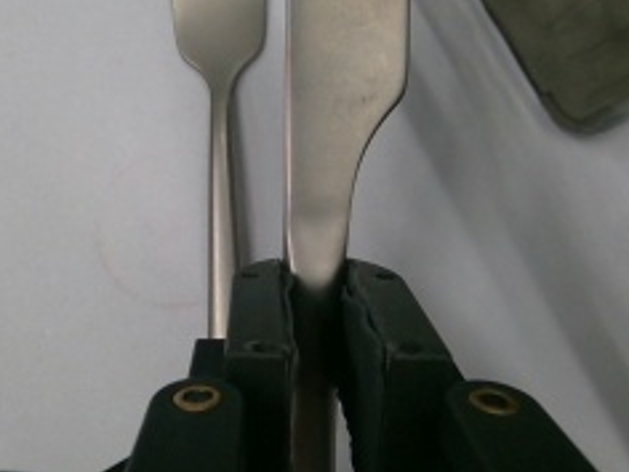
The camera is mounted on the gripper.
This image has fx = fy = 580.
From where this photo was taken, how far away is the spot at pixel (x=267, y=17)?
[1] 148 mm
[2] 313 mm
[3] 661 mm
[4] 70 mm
1
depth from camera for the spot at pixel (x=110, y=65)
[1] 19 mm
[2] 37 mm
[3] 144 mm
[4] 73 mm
3
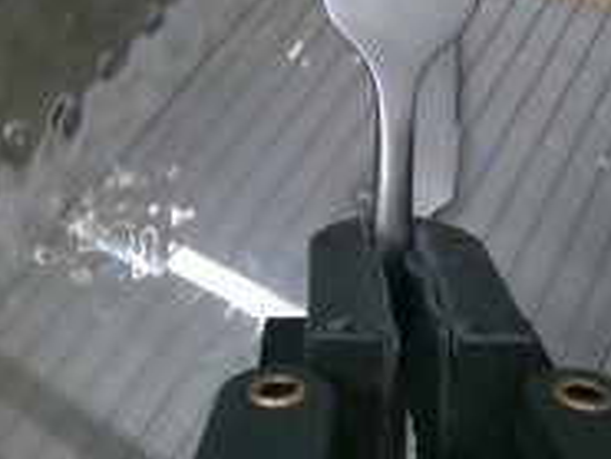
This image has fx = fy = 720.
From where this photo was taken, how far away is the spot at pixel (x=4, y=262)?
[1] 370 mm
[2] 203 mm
2
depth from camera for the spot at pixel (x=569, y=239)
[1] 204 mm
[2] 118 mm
1
